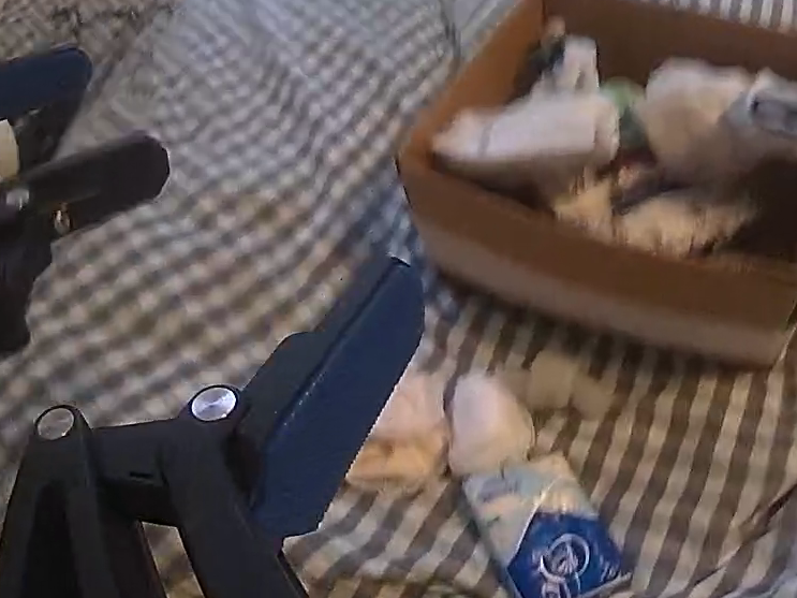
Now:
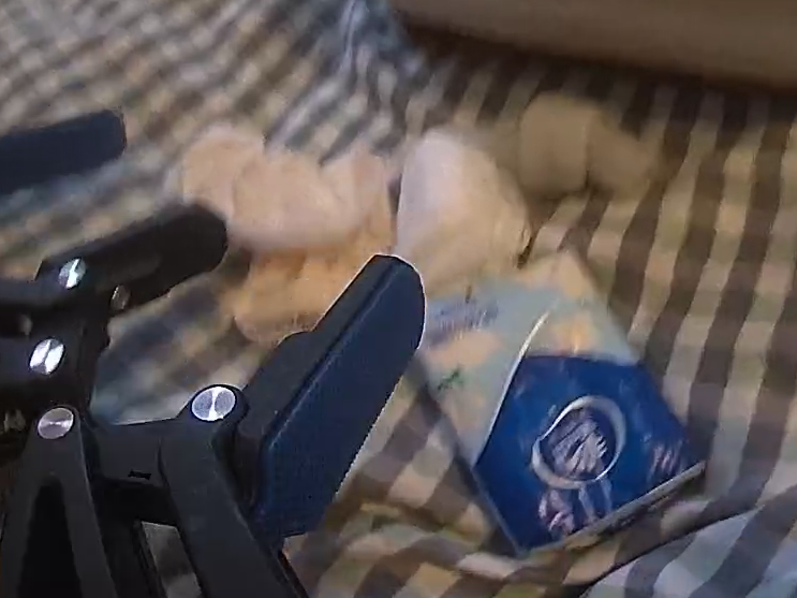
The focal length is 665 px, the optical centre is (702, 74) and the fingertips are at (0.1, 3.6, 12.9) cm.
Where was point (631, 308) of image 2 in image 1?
[592, 485]
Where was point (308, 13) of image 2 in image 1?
[363, 247]
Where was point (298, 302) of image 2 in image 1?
[391, 468]
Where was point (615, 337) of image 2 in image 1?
[584, 502]
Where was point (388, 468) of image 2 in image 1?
[452, 567]
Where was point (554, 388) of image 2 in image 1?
[552, 529]
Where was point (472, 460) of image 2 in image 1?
[504, 565]
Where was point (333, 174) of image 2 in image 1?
[411, 393]
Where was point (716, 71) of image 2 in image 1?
[653, 342]
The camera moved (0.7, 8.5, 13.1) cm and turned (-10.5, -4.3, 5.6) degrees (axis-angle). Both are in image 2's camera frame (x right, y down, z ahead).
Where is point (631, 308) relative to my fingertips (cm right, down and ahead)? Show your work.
Same point in image 1: (592, 485)
Lens distortion: too large to triangulate
Depth ≈ 18.9 cm
Right of the camera ≈ -2.1 cm
Down from the camera ≈ 7.0 cm
Offset = (right, down, depth) - fingertips = (-2.1, 7.0, 18.9) - (0.1, 3.6, 12.9) = (-2.2, 3.4, 6.0) cm
Is that point where the fingertips would close? no
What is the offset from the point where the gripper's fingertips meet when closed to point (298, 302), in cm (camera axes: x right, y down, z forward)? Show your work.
Same point in image 1: (391, 468)
Lens distortion: noticeable, but triangulation still works here
Without the rotation = (391, 468) rotated by (10.5, 4.3, -5.6) degrees = (503, 332)
Shift in x = 503 - 298 = 205 px
Pixels from centre = 503 - 702 = -199 px
Depth = (focal length * move right - pixels from centre * move ahead) / shift = (665 * 0.7 - (-199) * 13.1) / 205 = (465.5 - (-2606.9)) / 205 = 3072.4 / 205 = 15.0 cm
Right of the camera ≈ -11.1 cm
Down from the camera ≈ 6.2 cm
Offset = (right, down, depth) - fingertips = (-11.1, 6.2, 15.0) - (0.1, 3.6, 12.9) = (-11.2, 2.6, 2.1) cm
Is that point where the fingertips would close? no
